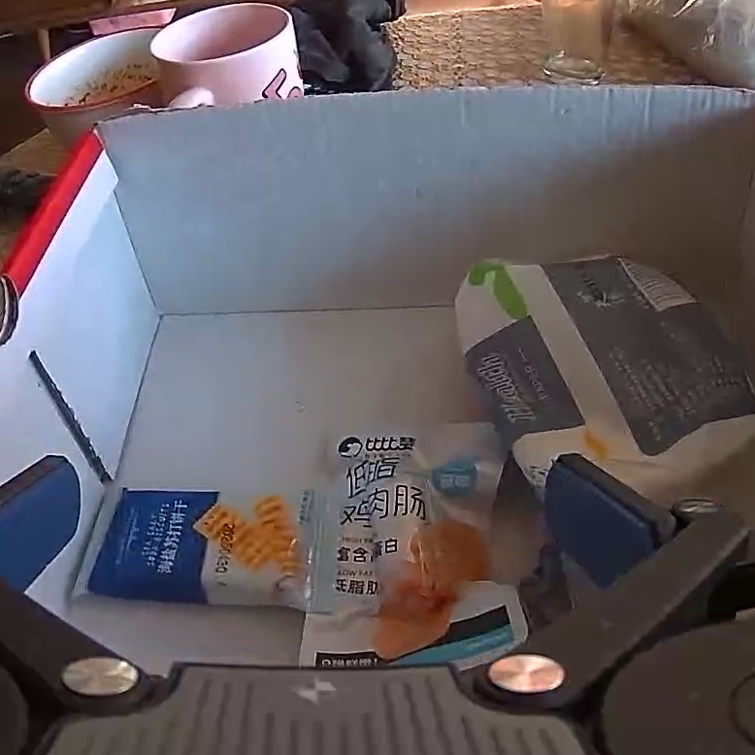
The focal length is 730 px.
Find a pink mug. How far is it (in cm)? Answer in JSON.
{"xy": [243, 69], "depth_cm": 36.1}
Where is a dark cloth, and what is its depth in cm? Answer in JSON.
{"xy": [345, 51], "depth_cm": 47.9}
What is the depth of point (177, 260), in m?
0.323
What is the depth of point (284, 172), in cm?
28.9
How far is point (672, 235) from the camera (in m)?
0.282
